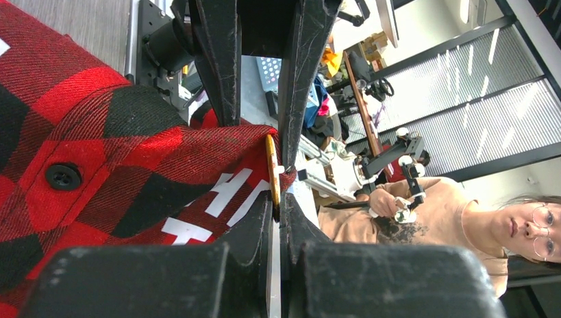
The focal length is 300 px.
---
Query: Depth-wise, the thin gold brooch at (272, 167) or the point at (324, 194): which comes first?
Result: thin gold brooch at (272, 167)
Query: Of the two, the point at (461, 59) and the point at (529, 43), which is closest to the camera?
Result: point at (529, 43)
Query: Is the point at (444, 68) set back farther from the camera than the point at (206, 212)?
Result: yes
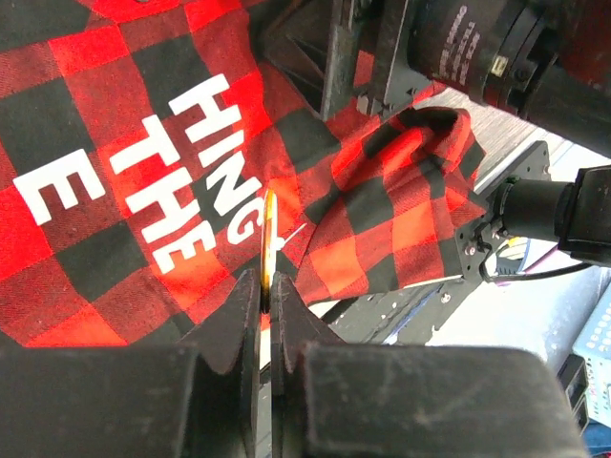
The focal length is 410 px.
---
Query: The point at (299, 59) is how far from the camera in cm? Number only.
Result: 23
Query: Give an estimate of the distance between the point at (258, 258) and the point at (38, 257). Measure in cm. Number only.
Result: 13
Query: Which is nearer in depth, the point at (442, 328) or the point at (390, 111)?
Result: point at (390, 111)
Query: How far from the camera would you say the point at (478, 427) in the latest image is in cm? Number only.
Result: 3
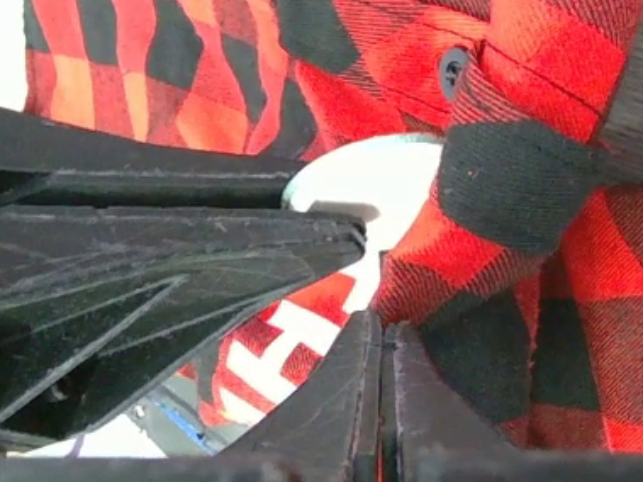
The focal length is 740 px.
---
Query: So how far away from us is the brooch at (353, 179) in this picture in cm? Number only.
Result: 15
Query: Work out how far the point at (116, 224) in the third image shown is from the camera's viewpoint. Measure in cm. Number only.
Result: 13
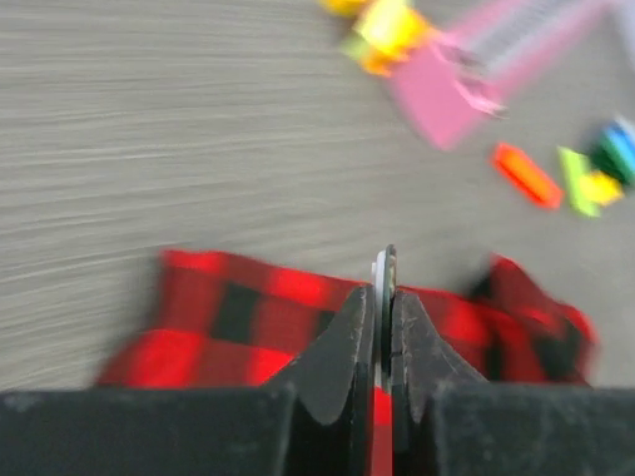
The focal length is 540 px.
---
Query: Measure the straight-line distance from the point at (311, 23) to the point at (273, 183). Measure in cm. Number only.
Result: 16
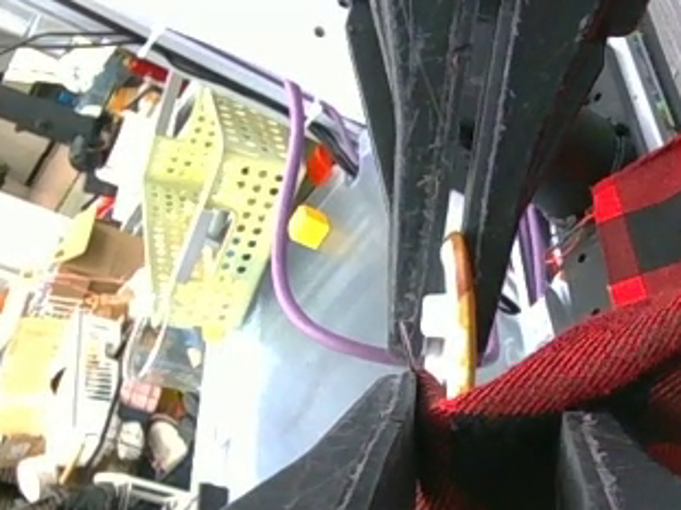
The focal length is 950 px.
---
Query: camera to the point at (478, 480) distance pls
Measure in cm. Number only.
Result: 13
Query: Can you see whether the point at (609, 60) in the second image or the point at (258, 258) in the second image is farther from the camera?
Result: point at (258, 258) in the second image
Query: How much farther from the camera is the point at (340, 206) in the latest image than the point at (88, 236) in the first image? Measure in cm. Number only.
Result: 72
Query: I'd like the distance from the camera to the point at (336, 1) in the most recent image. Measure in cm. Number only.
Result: 43
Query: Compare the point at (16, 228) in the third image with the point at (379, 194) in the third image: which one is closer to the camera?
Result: point at (16, 228) in the third image
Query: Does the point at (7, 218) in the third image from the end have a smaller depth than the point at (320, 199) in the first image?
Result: yes
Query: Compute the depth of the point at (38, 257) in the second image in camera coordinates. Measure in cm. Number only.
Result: 19
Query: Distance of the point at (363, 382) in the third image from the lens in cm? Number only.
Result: 10
